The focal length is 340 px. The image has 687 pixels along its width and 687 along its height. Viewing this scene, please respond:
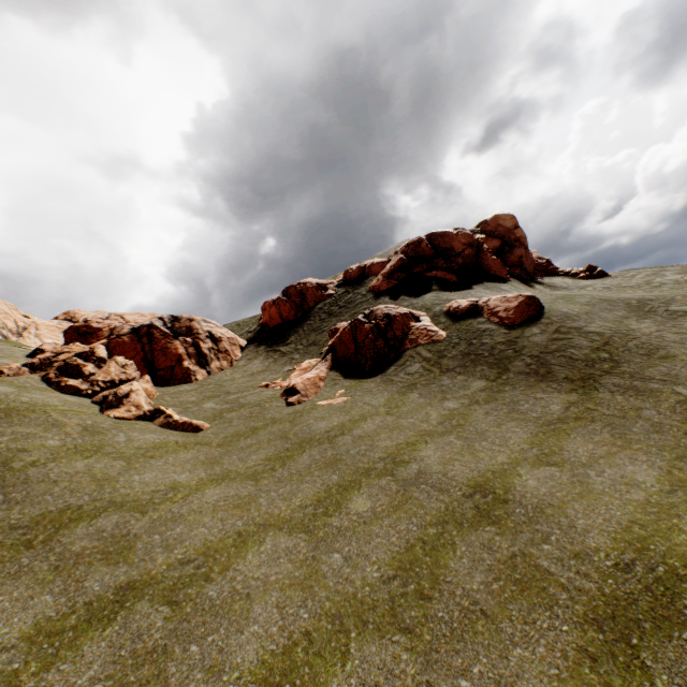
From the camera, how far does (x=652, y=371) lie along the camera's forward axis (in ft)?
41.3

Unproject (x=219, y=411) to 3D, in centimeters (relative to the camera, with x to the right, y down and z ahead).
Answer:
(-631, 347, 1748)

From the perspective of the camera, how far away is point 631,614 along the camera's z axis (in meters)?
5.49

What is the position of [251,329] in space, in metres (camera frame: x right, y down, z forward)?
(-9.85, -1.56, 36.88)

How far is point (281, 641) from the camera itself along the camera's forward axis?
5926 millimetres

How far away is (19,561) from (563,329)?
20223 millimetres

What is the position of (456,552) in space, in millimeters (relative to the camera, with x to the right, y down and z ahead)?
(2384, 4395, 7230)

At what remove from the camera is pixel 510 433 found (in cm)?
1139

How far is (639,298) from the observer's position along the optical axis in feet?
62.2

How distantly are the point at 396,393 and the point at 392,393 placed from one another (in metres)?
0.21

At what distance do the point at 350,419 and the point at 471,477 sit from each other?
615 centimetres

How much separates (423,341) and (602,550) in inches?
533

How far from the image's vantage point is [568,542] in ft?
22.4

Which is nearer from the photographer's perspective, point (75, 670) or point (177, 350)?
point (75, 670)

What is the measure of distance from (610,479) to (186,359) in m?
24.4

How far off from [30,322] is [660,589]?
61.2 meters

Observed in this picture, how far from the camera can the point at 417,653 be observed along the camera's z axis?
5590 mm

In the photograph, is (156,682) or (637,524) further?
(637,524)

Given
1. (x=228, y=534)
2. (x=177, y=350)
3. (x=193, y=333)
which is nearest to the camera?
(x=228, y=534)

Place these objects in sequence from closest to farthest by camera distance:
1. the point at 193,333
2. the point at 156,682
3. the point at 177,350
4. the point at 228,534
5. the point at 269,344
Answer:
the point at 156,682 → the point at 228,534 → the point at 177,350 → the point at 193,333 → the point at 269,344

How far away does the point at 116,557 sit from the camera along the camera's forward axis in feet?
25.7

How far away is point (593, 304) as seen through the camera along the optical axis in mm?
18750

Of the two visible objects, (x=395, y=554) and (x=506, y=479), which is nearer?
(x=395, y=554)
